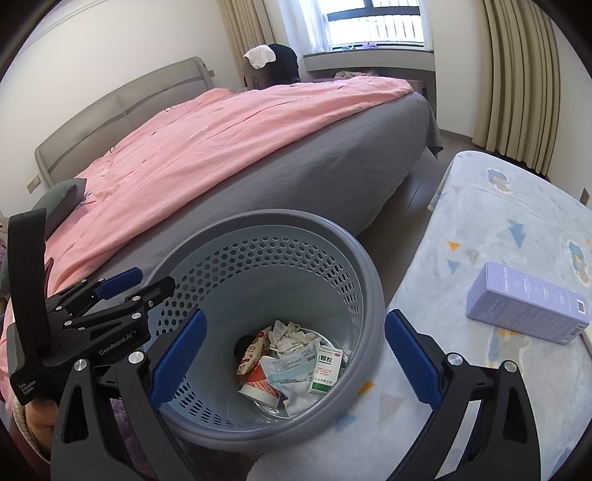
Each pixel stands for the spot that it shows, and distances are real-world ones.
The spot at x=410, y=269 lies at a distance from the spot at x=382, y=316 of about 71 mm.
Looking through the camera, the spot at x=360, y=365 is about 133 mm away.
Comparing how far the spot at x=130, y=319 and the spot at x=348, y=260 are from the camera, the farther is the spot at x=348, y=260.
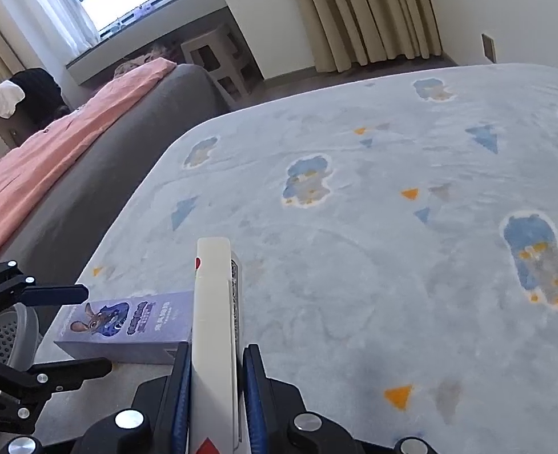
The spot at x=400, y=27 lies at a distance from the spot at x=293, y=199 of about 1668 mm.
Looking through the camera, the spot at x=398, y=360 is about 187 mm away.
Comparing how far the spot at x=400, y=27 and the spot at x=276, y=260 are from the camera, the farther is the spot at x=400, y=27.
